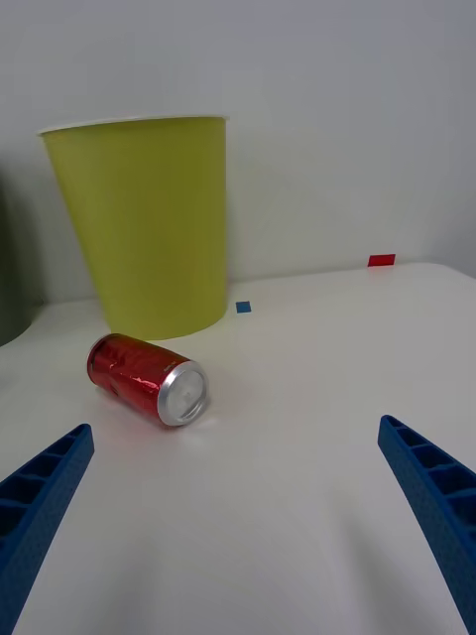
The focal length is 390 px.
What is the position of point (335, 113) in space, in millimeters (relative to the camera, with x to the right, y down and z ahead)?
(136, -281, 529)

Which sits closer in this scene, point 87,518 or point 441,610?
point 441,610

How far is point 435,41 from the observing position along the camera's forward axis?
503 millimetres

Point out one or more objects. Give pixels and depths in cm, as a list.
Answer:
- glossy red can (149, 379): 29.2 cm
- light green bin (148, 223): 38.9 cm

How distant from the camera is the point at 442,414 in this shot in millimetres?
296

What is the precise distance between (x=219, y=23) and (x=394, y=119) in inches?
10.41

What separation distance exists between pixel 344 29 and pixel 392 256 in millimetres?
323

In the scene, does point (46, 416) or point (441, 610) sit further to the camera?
point (46, 416)

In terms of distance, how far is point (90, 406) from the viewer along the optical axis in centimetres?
34.4

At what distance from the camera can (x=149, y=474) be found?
0.870ft

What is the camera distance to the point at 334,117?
0.53 metres

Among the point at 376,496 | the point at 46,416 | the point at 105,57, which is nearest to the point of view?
the point at 376,496

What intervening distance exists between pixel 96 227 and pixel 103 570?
1.005ft

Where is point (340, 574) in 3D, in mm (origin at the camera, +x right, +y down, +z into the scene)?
(52, 129, 194)

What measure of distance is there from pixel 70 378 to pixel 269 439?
218 millimetres

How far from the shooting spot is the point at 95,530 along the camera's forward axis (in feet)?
0.75

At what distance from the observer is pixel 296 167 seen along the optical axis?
1.821ft

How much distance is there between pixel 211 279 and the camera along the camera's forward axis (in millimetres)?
457
